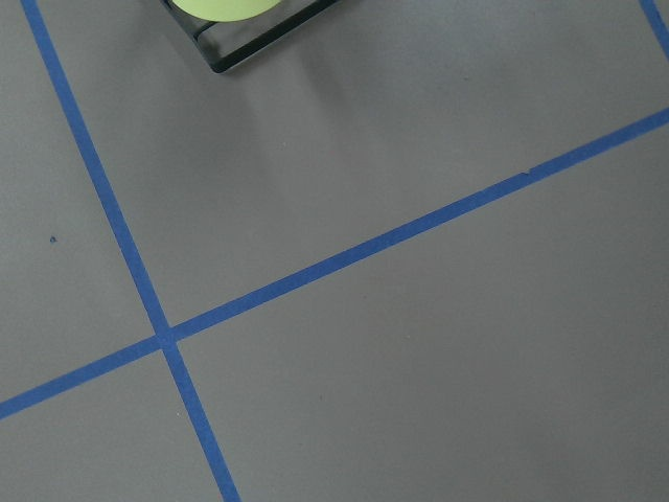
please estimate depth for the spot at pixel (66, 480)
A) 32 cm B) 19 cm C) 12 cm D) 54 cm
A
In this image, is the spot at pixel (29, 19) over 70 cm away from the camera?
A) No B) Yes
A
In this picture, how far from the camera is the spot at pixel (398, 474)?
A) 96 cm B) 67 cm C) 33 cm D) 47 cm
C
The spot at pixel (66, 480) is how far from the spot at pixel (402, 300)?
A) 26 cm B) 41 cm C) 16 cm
A
